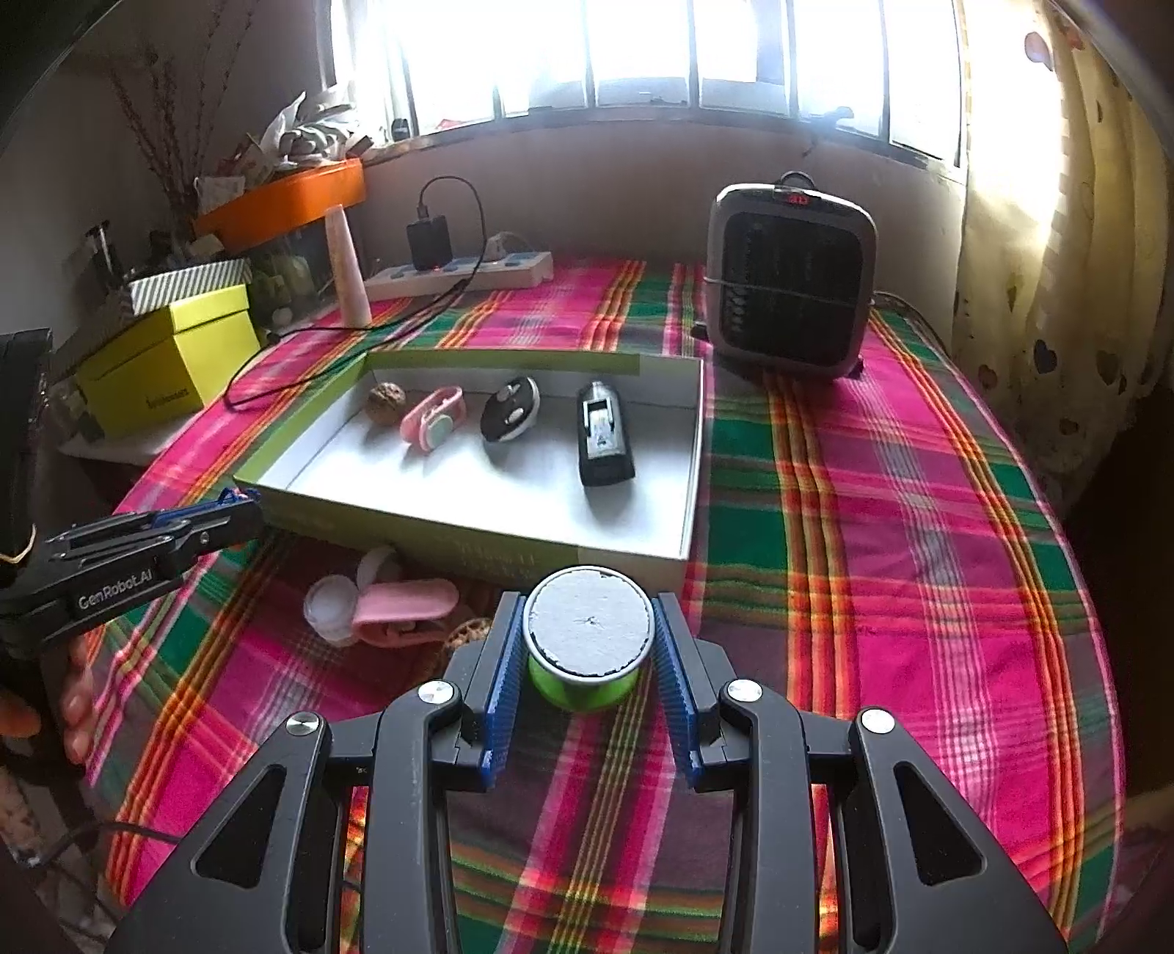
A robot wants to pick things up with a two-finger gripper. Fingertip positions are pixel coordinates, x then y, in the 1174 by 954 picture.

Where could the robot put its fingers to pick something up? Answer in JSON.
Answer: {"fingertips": [[561, 445], [646, 439]]}

